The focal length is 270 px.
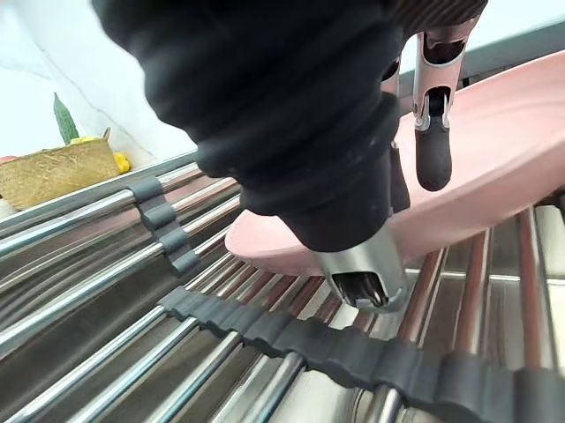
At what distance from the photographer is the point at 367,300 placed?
0.291 feet

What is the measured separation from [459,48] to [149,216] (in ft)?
0.631

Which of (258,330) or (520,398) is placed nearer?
(520,398)

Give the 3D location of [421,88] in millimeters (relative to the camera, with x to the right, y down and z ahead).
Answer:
(74, -68, 134)

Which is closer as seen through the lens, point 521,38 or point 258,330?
point 258,330

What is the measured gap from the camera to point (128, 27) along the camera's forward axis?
0.139ft

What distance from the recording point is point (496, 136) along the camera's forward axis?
7.92 inches

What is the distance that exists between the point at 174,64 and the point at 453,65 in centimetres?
13.2

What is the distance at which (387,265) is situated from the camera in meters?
0.084

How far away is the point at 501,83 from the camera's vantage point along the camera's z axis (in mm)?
207

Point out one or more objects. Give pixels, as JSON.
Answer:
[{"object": "wire rack", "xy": [133, 265]}]

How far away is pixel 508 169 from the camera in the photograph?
8.3 cm

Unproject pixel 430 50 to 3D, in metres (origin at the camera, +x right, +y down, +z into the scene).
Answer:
(0.068, -0.076, 0.117)

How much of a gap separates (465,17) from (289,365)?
0.396 feet

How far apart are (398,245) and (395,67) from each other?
0.239 feet

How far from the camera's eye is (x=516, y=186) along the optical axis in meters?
0.088

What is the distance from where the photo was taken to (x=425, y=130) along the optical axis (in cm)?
14.0

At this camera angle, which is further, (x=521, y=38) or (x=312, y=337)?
(x=521, y=38)
